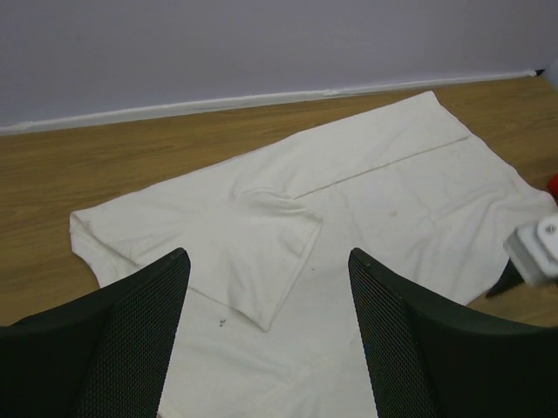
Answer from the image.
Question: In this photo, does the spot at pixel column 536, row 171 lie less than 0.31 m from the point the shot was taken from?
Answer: no

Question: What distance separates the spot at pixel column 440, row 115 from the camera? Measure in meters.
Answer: 0.666 m

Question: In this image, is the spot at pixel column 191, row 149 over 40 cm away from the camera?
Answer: yes

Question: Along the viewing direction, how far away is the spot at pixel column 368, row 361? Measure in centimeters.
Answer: 12.1 cm

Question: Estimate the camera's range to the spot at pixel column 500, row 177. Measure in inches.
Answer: 23.1 in

